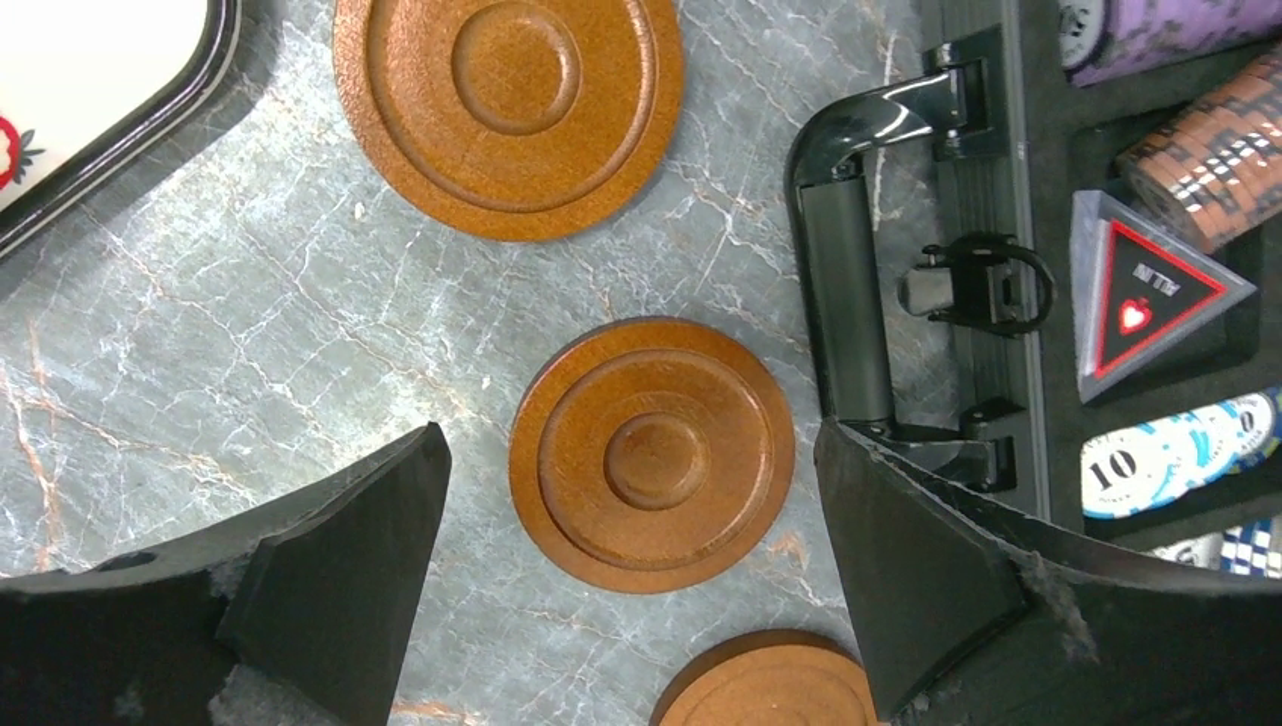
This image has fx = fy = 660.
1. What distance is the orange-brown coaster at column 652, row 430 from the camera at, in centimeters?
The depth is 25.0 cm.
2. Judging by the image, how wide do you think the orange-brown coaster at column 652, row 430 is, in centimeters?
Roughly 10.7 cm.
